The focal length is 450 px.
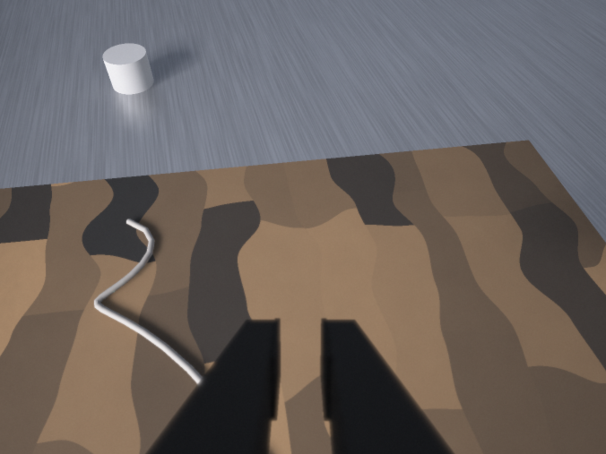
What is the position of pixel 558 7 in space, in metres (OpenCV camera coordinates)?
(0.264, -0.226, 0.464)

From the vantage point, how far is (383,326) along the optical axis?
0.734ft

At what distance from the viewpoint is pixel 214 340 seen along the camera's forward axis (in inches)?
8.55

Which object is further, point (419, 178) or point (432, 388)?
point (419, 178)

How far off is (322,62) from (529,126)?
175 mm

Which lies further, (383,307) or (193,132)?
(193,132)

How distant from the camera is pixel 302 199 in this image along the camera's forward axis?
0.920 feet

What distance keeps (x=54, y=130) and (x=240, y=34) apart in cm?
19.1

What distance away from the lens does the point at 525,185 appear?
0.291 metres

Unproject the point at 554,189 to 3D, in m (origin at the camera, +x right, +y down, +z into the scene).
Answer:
(0.162, -0.024, 0.289)

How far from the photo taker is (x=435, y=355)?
214mm

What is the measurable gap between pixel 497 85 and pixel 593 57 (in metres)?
0.108

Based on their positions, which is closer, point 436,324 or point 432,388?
point 432,388

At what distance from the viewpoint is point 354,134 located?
12.74 inches

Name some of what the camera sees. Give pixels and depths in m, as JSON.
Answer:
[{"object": "cylinder", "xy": [128, 68], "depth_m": 0.338}]

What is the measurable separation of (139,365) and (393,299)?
130 mm

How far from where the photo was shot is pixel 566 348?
217 millimetres

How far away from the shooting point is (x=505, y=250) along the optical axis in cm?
25.6
